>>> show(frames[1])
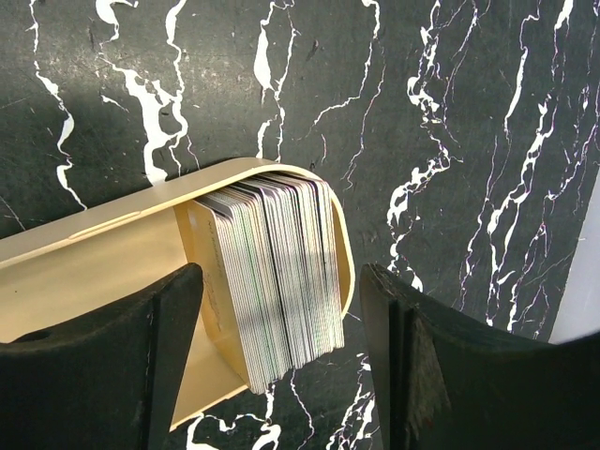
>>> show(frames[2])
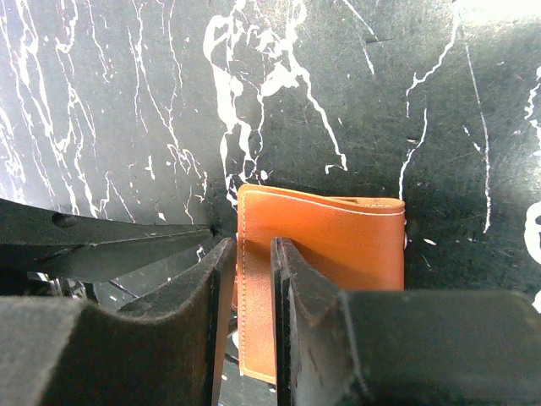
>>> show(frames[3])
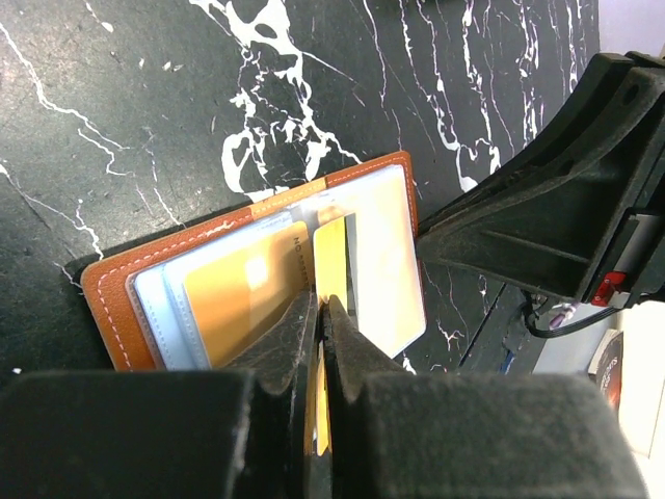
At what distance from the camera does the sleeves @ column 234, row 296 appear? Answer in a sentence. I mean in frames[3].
From the lens, the sleeves @ column 234, row 296 are about 5.2 inches away.
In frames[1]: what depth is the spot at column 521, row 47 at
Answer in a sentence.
The z-distance from the camera to the spot at column 521, row 47 is 10.2 inches.
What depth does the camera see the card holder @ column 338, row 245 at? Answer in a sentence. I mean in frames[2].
The depth of the card holder @ column 338, row 245 is 5.2 inches.
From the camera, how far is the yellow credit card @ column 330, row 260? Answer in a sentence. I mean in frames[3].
Seen from the camera, the yellow credit card @ column 330, row 260 lies at a depth of 6.3 inches.
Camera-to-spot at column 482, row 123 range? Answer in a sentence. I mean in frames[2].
The camera is separated from the spot at column 482, row 123 by 4.1 inches.
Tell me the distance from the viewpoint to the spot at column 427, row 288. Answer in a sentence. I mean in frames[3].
The spot at column 427, row 288 lies at roughly 9.7 inches from the camera.
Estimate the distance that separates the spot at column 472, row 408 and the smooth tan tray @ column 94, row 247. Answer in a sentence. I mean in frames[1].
The smooth tan tray @ column 94, row 247 lies at a distance from the spot at column 472, row 408 of about 6.5 inches.
